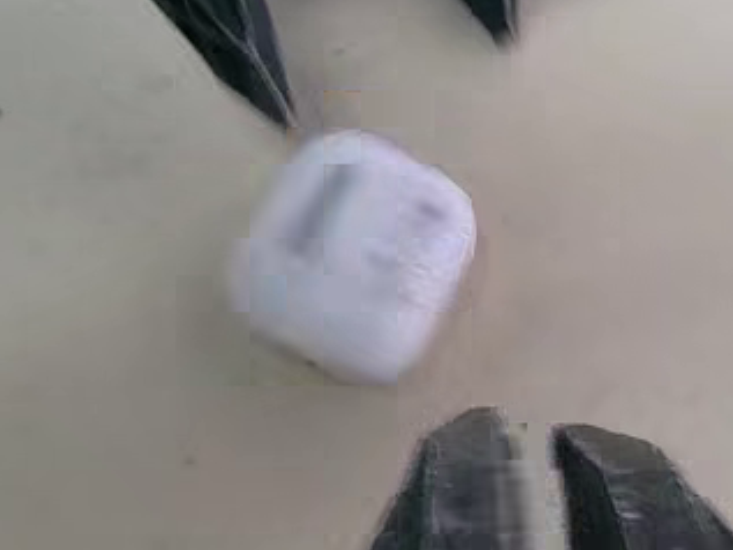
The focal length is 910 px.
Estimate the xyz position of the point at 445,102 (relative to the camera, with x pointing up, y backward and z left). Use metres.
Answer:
(0.042, -0.227, -0.020)

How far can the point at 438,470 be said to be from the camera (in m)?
0.079

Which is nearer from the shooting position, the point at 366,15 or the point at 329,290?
the point at 329,290

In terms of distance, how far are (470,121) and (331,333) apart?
6.9 cm

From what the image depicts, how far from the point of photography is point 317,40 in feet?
0.776

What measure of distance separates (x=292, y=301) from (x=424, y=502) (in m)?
0.119

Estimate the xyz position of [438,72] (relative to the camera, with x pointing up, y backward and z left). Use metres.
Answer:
(0.051, -0.232, -0.018)

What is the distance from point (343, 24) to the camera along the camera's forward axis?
23.9cm

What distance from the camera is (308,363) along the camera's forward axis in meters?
0.192

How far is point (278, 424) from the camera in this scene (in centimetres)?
18.5

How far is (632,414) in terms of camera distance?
18.6 cm

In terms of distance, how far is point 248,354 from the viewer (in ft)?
0.634

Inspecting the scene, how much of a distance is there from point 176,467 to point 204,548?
0.017 m

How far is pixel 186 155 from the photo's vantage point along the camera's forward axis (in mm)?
219

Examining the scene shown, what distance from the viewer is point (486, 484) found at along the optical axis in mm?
77

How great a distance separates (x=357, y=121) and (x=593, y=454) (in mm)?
153

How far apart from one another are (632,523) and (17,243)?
17.0 cm

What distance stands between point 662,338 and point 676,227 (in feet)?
0.099

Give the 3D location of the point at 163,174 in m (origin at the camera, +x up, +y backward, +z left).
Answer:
(0.023, -0.217, 0.046)
